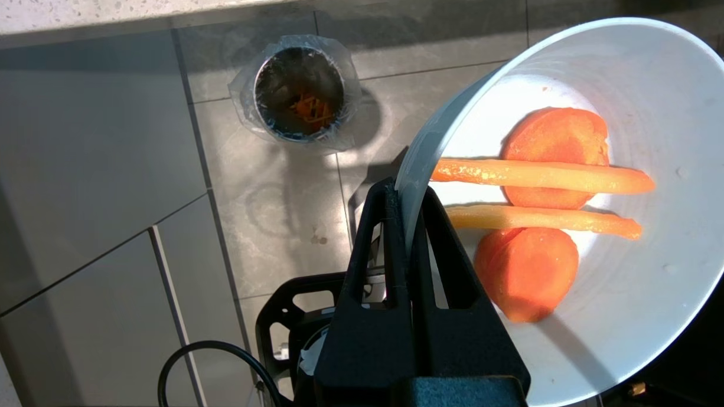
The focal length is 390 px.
What depth would a depth sensor at the camera report for the shiny metal trash bin? (Unit: centimeters)
Write "none" for anything that's not in the picture.

96.7 centimeters.

